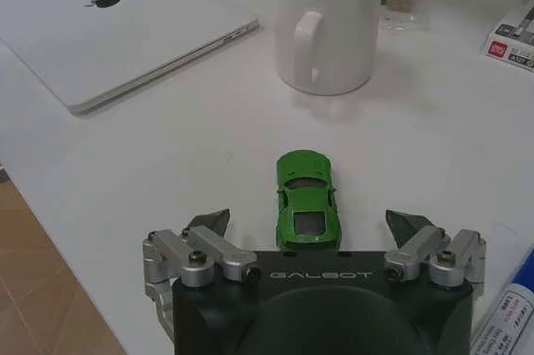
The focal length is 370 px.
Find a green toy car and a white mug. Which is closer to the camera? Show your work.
Green toy car: pixel (307, 197), depth: about 22.3 cm
White mug: pixel (326, 22), depth: about 27.9 cm
Compare the depths: 22.3 < 27.9
Closer: green toy car
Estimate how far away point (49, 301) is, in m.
0.933
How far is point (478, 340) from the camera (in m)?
0.185
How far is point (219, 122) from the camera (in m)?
0.303
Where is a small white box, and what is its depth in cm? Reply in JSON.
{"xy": [533, 21], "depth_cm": 38.5}
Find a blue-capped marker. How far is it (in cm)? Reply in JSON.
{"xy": [515, 301], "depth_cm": 19.5}
